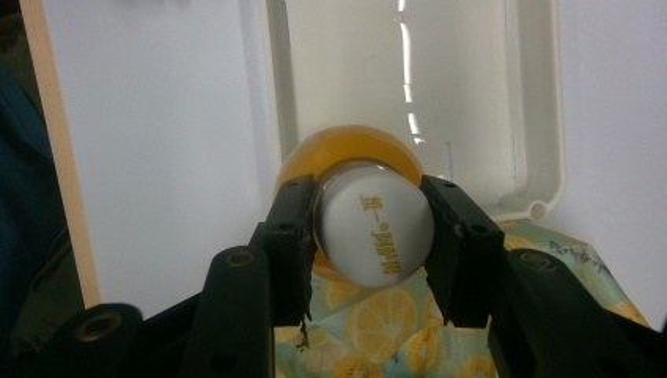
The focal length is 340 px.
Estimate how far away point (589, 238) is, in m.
0.295
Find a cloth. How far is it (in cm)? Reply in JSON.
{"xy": [378, 334], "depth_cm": 18.8}
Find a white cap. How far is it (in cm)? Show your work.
Location: (373, 208)
Edges: (375, 166), (375, 285)
Size in the image = 285 - 166 = 119 px
Actual size ≈ 3.2 cm
Distance from the camera = focal length * actual size / size in the image = 340 * 3.2 / 119 = 9.1 cm
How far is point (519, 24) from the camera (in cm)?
26.6
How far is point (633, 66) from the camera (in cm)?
28.8
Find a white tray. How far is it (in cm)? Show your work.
Location: (464, 52)
Edges: (279, 110), (560, 110)
Size in the image = 560 - 279 = 281 px
Actual size ≈ 20.4 cm
Distance from the camera = focal length * actual size / size in the image = 340 * 20.4 / 281 = 24.7 cm
